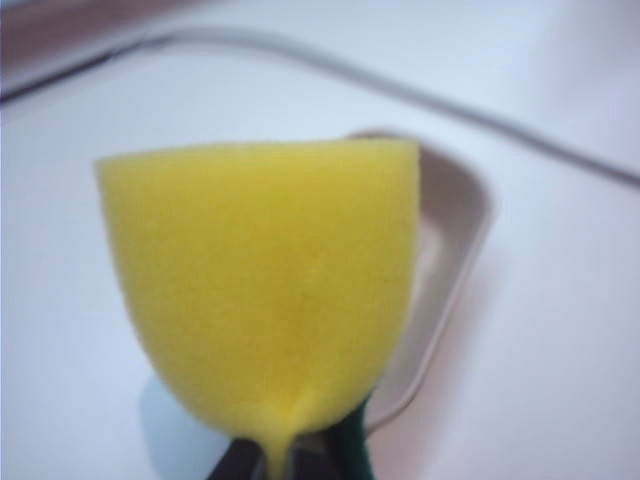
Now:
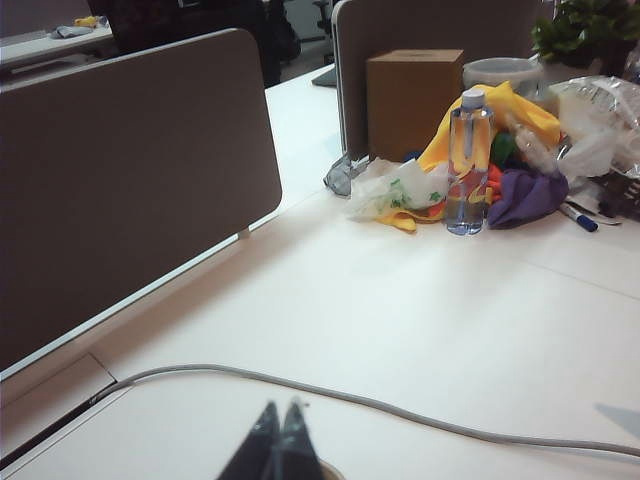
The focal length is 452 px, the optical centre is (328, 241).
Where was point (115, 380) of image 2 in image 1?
[144, 37]
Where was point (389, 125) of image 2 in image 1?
out of view
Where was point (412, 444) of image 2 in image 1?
[547, 172]
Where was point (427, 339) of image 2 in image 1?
[566, 70]
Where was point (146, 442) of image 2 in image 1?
[192, 109]
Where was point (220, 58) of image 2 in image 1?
out of view
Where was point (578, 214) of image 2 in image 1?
out of view
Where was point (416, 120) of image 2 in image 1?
out of view
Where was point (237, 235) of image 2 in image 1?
out of view
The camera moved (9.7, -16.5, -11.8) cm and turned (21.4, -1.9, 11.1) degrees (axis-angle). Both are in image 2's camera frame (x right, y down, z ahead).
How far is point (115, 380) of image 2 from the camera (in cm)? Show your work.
In image 1: (144, 37)
Lens distortion: small
Without the rotation = (144, 37) rotated by (-21.4, 1.9, -11.1) degrees = (157, 252)
Disparity in y = 252 - 380 = -128 px
Pixels from centre = 252 - 241 = 11 px
Depth = (focal length * move down - pixels from centre * move ahead) / disparity = (452 * (-16.5) - 11 * (-11.8)) / (-128) = (-7458 - (-129.8)) / (-128) = -7328.2 / (-128) = 57.3 cm
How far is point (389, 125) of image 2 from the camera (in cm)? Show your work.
In image 1: out of view, so can't triangulate
Depth by eye: about 92.1 cm
